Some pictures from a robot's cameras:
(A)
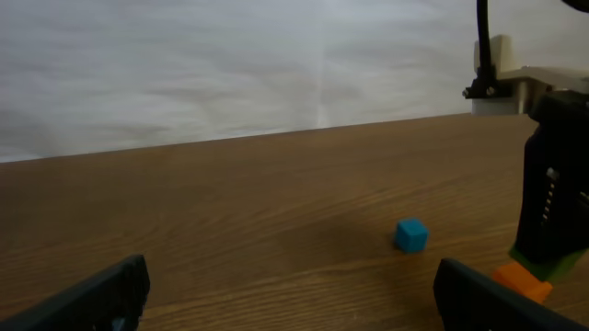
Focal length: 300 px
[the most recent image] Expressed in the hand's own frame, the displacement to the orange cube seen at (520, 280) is 18.3 cm right, 11.7 cm down and 11.6 cm forward.
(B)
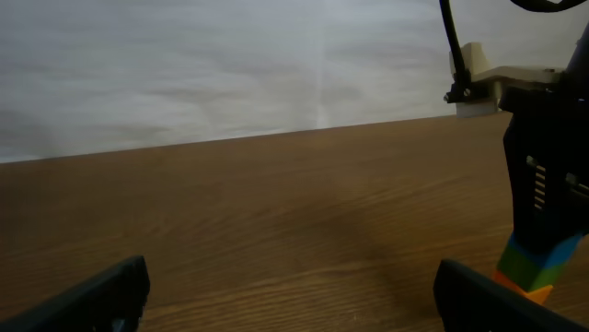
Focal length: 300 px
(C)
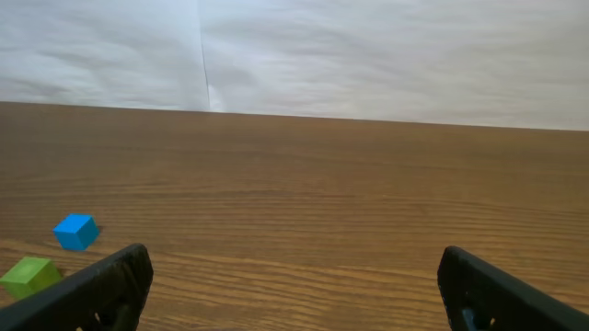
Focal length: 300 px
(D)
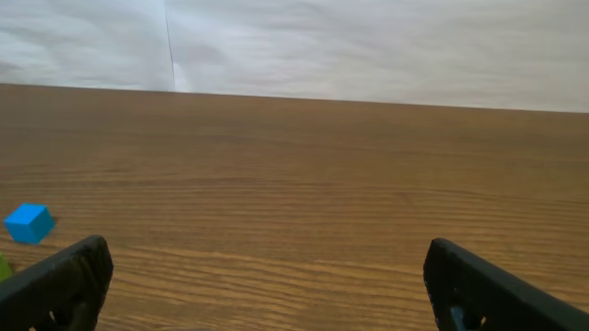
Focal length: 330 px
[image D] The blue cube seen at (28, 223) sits 30.8 cm from the gripper's fingertips.
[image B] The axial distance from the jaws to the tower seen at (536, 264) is 9.5 cm.
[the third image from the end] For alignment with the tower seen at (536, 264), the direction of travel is right.
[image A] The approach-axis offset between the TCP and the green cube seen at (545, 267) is 9.1 cm.
